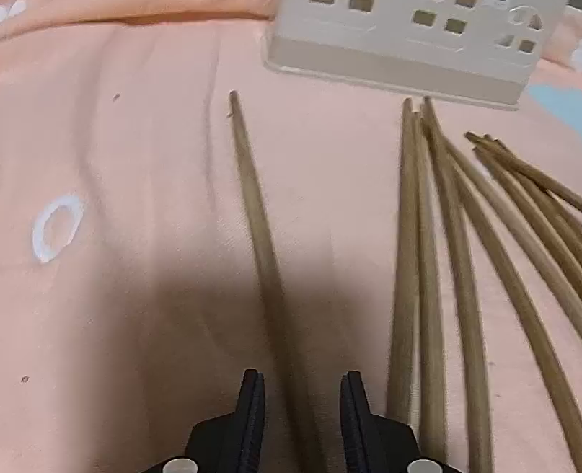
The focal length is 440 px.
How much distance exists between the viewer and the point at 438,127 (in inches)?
9.84

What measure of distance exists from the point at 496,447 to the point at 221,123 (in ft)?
0.634

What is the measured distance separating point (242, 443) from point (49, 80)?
0.238 meters

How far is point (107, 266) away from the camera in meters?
0.156

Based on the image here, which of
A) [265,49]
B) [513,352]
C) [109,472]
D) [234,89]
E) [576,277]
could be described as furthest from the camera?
[265,49]

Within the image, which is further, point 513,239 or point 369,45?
point 369,45

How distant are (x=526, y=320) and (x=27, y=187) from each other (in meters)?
0.227

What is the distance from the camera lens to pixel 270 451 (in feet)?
0.407

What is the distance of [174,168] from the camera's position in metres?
0.195

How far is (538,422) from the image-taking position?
0.142 metres

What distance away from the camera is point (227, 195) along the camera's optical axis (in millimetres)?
190

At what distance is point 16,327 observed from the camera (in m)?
0.133

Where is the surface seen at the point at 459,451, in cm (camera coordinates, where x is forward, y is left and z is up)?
(13.2, -5.8, -7.3)

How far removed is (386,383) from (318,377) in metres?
0.024

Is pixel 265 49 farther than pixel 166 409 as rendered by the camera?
Yes

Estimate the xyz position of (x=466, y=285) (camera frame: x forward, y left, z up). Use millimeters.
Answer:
(177, -74, -20)

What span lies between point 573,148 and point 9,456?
1.253 ft

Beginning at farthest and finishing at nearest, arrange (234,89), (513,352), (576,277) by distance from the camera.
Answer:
1. (234,89)
2. (576,277)
3. (513,352)

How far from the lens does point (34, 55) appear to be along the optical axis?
0.237 m

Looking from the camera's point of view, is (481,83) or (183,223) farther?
(481,83)

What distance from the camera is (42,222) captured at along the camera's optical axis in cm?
16.3

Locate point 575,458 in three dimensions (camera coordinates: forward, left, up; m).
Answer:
(0.130, -0.111, -0.084)
